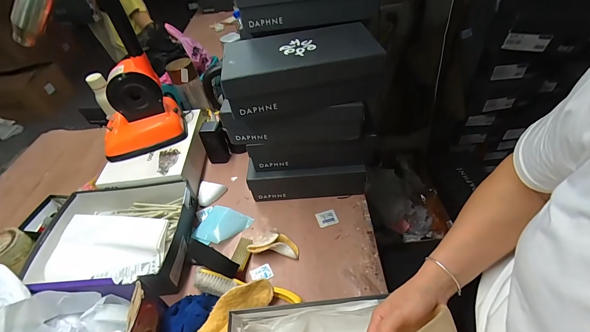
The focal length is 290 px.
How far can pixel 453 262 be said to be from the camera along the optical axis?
386mm

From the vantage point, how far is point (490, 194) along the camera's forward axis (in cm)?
39.2

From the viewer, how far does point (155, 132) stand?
0.790 m

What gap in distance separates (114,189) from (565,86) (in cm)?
144.3

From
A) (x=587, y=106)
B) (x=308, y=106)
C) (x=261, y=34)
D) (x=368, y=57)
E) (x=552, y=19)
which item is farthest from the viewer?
(x=552, y=19)

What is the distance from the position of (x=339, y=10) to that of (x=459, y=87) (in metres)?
0.612

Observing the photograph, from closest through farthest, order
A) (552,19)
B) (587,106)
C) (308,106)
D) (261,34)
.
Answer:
(587,106), (308,106), (261,34), (552,19)

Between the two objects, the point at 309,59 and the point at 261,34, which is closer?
the point at 309,59

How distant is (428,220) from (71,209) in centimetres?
108.1

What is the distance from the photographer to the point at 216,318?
1.803 ft

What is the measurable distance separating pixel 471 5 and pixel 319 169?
66.9 cm

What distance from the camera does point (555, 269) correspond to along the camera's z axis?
228 millimetres

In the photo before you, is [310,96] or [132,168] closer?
[310,96]

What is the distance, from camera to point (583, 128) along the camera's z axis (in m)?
0.227

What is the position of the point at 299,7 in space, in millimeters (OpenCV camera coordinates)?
(9, -335, 612)

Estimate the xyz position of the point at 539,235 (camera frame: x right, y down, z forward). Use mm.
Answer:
(215, 61, 254)

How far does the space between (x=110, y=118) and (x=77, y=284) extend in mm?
473

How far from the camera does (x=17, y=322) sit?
1.425ft

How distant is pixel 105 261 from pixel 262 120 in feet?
1.585

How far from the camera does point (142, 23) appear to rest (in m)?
1.518

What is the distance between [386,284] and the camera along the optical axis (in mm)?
596

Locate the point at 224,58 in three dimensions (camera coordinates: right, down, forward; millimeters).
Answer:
(-134, -205, 550)

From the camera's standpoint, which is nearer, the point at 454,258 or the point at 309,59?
the point at 454,258
